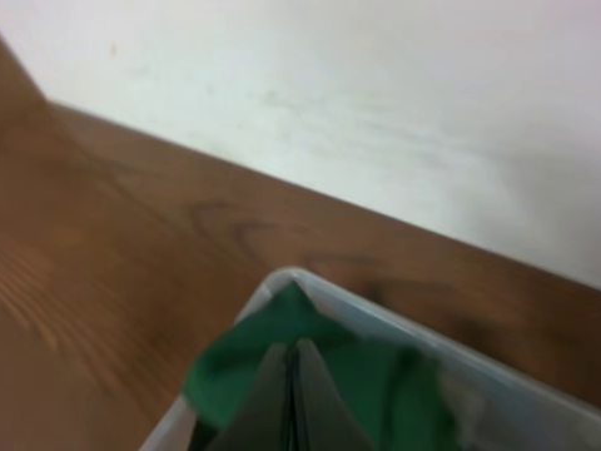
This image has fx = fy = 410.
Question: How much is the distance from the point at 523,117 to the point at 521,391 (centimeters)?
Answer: approx. 21.3 cm

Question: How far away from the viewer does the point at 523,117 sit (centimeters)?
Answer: approx. 33.5 cm

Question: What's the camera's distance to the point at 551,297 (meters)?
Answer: approx. 0.432 m

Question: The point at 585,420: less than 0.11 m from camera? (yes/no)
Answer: no

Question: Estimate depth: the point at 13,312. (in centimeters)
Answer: approx. 52.4 cm

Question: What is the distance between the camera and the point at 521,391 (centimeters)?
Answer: approx. 28.4 cm

